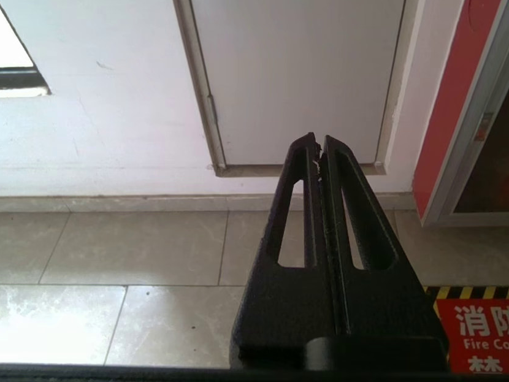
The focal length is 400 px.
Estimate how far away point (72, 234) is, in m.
1.427
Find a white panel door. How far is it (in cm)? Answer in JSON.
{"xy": [294, 51], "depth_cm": 103.5}
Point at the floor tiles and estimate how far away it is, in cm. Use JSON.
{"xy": [74, 247], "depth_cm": 139.2}
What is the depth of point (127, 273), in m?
1.318
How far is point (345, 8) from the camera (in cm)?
95.1
